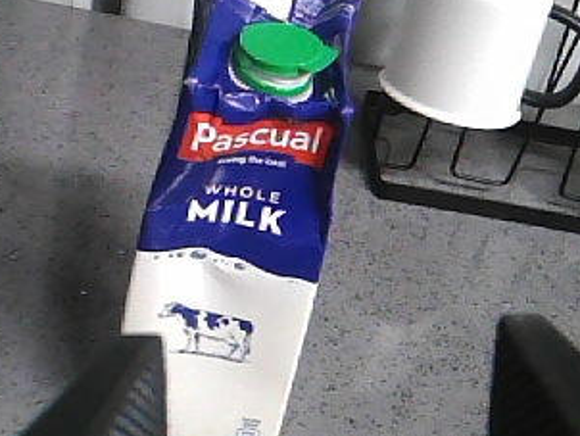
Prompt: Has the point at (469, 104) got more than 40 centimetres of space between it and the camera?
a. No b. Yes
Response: b

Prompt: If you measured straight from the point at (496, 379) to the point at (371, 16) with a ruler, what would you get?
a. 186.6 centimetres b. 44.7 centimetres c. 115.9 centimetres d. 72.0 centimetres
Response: d

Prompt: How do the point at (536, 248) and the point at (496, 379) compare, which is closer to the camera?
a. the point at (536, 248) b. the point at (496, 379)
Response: b

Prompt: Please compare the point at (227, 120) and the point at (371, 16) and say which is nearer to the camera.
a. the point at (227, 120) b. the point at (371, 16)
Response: a

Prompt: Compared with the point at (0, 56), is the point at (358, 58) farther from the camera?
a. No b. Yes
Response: b

